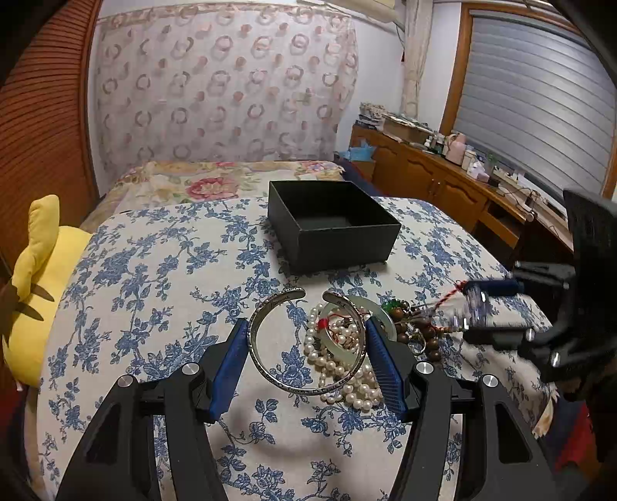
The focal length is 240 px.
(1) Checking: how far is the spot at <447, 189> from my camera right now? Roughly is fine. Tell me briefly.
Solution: It's roughly 51 inches from the lens.
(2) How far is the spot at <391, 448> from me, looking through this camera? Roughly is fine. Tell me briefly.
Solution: The camera is 5 inches from the spot at <391, 448>.
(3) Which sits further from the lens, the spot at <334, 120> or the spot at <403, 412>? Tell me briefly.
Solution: It would be the spot at <334, 120>.
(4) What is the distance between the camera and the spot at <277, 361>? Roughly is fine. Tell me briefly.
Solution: 7 inches, roughly.
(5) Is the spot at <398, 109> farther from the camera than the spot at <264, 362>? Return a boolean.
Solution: true
